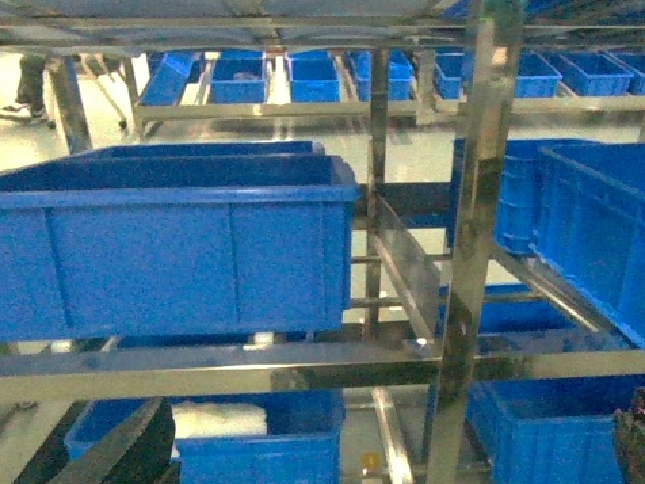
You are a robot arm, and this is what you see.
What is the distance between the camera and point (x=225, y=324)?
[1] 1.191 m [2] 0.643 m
[2]
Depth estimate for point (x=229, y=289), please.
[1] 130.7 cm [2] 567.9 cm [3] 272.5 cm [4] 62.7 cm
[4]
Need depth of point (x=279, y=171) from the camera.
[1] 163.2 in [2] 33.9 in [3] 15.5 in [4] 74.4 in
[2]
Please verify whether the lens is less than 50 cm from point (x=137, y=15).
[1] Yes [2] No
[2]
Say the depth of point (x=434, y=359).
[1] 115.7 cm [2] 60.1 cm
[2]
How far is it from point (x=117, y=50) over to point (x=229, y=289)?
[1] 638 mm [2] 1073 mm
[1]
